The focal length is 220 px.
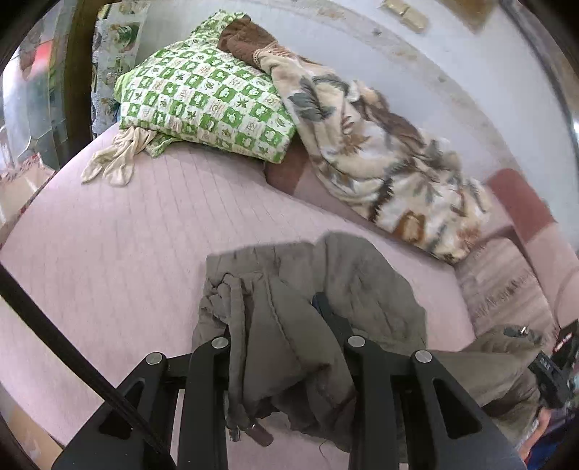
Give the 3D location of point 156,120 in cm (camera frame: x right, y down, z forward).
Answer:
(-32.6, -30.3, 42.3)

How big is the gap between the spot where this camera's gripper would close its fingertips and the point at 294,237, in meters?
0.387

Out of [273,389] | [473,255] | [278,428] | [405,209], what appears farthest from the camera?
[473,255]

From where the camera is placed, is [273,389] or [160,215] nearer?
[273,389]

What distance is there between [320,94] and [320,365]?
0.626 meters

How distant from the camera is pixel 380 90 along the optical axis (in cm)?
60.5

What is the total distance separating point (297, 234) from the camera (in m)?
0.525

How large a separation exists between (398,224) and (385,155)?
0.699 ft

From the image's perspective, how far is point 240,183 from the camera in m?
0.543

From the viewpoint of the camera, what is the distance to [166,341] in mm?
271

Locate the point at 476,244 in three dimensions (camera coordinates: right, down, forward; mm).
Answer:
(809, 12, 705)

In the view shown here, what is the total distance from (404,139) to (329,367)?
713 millimetres

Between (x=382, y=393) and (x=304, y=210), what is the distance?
1.835 ft

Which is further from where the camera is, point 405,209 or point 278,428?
point 405,209

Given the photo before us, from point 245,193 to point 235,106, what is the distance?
21.5 cm

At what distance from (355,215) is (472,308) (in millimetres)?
641

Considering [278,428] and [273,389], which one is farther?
[278,428]

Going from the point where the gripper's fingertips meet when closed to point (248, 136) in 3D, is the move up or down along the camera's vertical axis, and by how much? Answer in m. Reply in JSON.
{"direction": "up", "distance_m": 0.265}

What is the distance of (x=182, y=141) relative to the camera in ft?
1.725

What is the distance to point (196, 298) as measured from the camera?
333 millimetres

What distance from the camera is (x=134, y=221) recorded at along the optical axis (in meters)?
0.359

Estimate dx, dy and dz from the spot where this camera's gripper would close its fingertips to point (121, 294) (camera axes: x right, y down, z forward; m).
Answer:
(-0.266, 0.050, 0.144)

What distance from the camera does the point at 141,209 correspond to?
1.249 feet

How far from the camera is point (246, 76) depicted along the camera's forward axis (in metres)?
0.412

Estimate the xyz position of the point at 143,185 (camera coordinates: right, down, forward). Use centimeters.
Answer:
(-32.5, -12.6, 41.2)

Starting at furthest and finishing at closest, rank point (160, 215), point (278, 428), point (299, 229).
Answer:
point (299, 229) → point (160, 215) → point (278, 428)

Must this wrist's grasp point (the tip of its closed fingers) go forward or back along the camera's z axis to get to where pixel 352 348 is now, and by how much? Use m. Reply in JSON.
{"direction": "back", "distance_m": 0.057}
